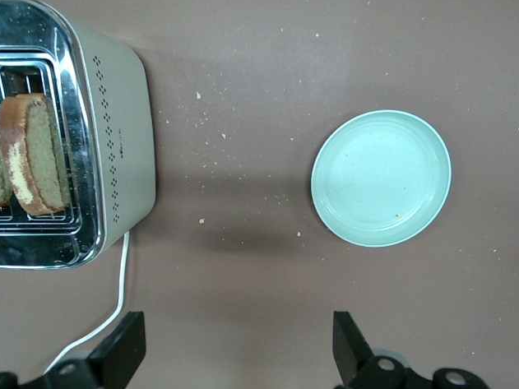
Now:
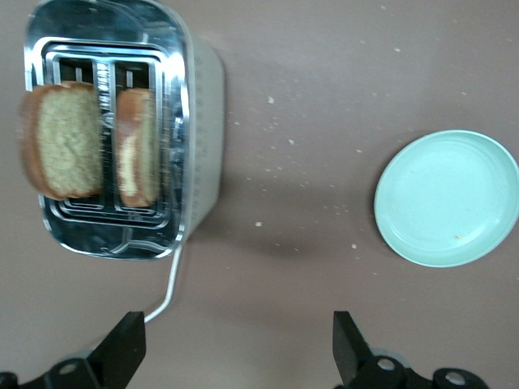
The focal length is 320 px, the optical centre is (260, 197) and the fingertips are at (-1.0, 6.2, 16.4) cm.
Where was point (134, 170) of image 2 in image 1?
[26, 177]
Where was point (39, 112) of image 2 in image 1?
out of view
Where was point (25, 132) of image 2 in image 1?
out of view
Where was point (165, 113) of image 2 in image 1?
[63, 116]
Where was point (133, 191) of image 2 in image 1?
[30, 198]
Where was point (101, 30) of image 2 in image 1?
out of view
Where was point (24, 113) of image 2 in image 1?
out of view
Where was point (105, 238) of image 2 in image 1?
[20, 250]
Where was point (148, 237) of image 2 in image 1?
[65, 244]
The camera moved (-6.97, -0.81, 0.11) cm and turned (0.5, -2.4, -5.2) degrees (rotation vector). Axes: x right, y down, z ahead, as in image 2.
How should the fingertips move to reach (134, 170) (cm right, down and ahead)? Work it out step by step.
In image 1: (26, 177)
Lens distortion: small
Without the rotation = (26, 177) rotated by (-0.5, 2.4, 5.2) degrees = (49, 160)
Shift in x = 49 - 134 = -85 px
Pixels from centre = 49 - 260 = -211 px
Depth = (focal length · move right - pixels from centre · move ahead) / shift = (320 · (-6.97) - (-211) · 0.11) / (-85) = (-2230.4 - (-23.21)) / (-85) = -2207.19 / (-85) = 26.0 cm
Right of the camera = (x - centre x) · depth / focal length = (134 - 260) · 26.0 / 320 = -10.2 cm
Down from the camera = (y - centre y) · depth / focal length = (170 - 197) · 26.0 / 320 = -2.2 cm
Offset = (right, down, depth) - fingertips = (-10.2, -2.2, 26.0) - (-1.0, 6.2, 16.4) = (-9.2, -8.4, 9.6) cm
Would the fingertips close on that exact spot? no
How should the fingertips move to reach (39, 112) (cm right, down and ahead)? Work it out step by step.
In image 1: out of view, so can't triangulate
Depth ≈ 25.3 cm
Right of the camera ≈ -17.7 cm
Down from the camera ≈ -6.8 cm
Offset = (right, down, depth) - fingertips = (-17.7, -6.8, 25.3) - (-1.0, 6.2, 16.4) = (-16.7, -13.0, 8.9) cm
Would the fingertips close on that exact spot? no
